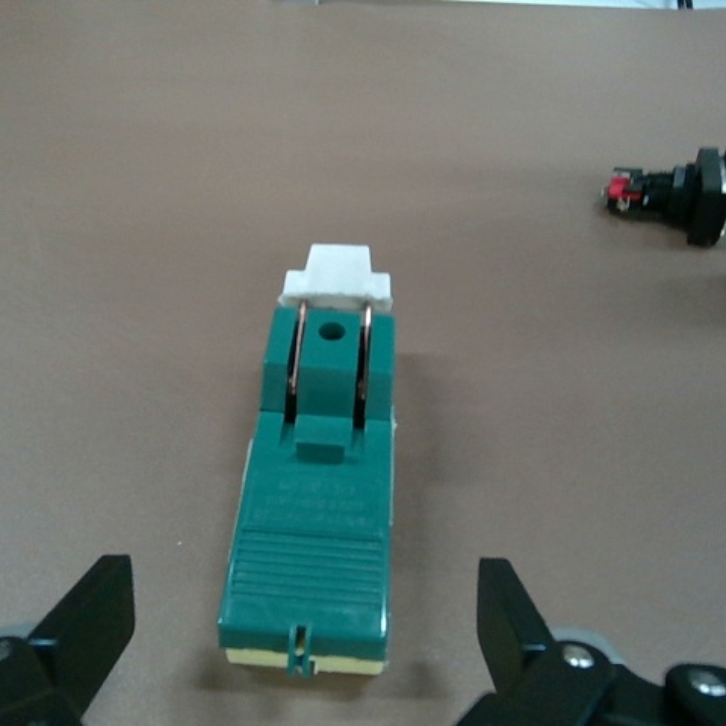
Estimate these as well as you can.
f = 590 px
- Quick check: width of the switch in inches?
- 1.7 inches.
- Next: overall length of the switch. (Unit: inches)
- 5.5 inches.
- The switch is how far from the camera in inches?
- 6.5 inches.
